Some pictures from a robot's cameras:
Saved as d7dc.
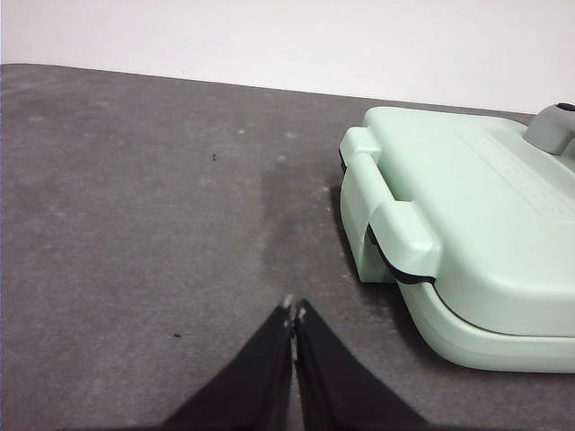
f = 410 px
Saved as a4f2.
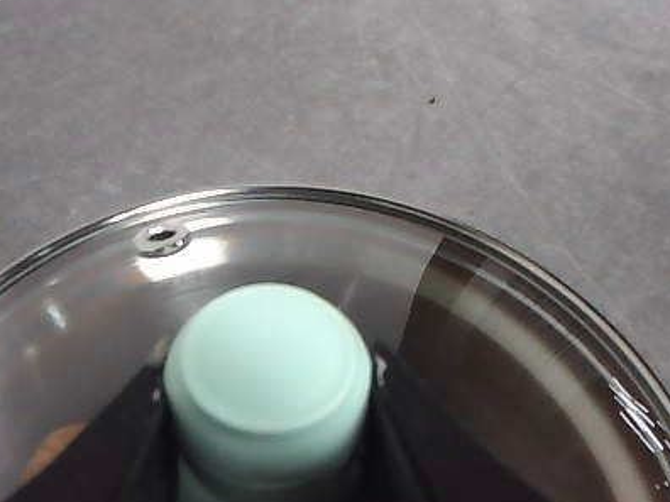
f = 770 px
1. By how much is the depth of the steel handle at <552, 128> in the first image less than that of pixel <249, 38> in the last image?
15.7 cm.
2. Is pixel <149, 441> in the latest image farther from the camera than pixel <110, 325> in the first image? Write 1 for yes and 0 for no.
0
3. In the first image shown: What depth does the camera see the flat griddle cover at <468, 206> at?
Around 24.7 cm.
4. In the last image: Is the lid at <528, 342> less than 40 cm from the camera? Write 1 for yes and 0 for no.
1
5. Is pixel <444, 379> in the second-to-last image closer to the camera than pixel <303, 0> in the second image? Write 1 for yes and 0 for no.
1
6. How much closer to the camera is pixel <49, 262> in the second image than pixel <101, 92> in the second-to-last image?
39.7 cm.
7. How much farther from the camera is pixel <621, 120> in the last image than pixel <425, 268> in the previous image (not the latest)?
22.0 cm.
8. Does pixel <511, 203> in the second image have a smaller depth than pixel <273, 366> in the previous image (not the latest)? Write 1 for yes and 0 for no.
0
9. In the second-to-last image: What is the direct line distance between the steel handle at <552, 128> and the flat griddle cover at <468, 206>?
Around 14.5 cm.
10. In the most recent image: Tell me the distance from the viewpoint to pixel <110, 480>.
Around 8.3 cm.
